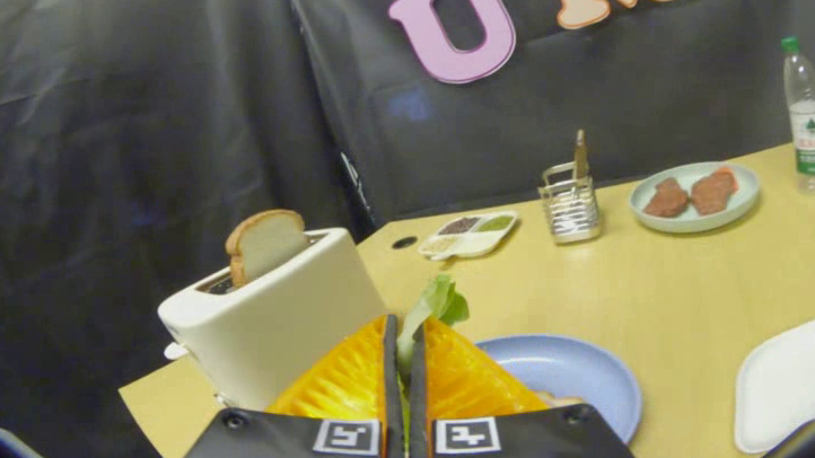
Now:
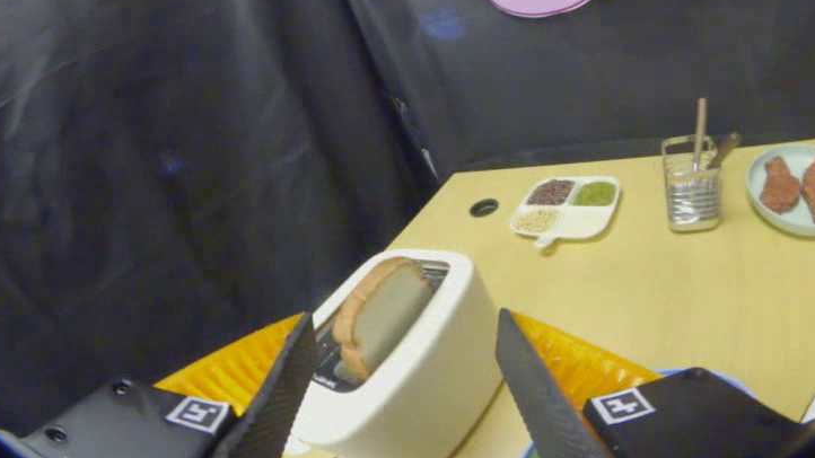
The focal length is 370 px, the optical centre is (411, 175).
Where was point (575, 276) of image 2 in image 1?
[461, 282]
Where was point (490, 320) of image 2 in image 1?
[355, 282]
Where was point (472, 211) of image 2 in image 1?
[394, 245]
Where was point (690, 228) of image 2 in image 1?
[571, 239]
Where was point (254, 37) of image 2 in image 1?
[228, 87]
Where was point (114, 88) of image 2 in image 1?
[112, 108]
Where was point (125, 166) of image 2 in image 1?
[109, 172]
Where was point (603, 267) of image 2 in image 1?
[487, 275]
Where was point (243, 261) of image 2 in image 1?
[191, 271]
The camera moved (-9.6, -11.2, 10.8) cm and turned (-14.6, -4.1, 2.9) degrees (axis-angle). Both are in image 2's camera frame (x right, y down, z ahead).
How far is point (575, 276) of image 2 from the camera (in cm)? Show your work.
Match in image 1: (461, 282)
Lens distortion: too large to triangulate
Estimated depth ≈ 43.4 cm
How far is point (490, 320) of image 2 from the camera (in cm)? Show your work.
Match in image 1: (355, 282)
Lens distortion: too large to triangulate
Estimated depth ≈ 29.5 cm
